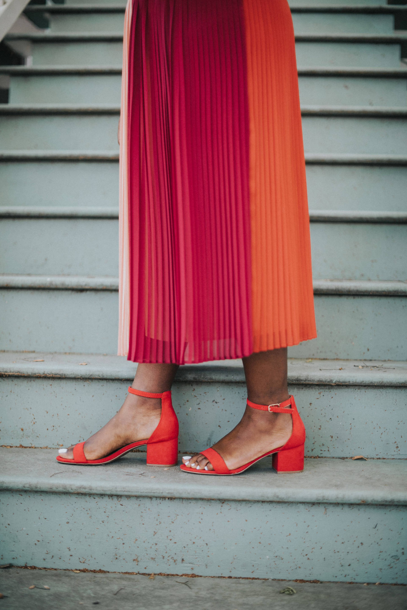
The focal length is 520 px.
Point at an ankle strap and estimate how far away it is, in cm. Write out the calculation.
Position in the image: (273, 407)
Endpoints: (249, 406), (291, 406)
Size in the image = 291 - 249 = 42 px
True size: about 8.1 cm
Distance = focal length * true size / size in the image = 520 * 8.1 / 42 = 100.3 cm
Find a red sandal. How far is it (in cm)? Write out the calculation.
Position in the image: (279, 454)
Endpoints: (184, 471), (304, 430)
Size in the image = sqrt((304 - 184)^2 + (471 - 430)^2) = 127 px
True size: about 24.5 cm
Distance = focal length * true size / size in the image = 520 * 24.5 / 127 = 100.3 cm
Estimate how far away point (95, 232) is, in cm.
140.4
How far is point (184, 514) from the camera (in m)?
0.94
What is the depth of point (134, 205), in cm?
95.7
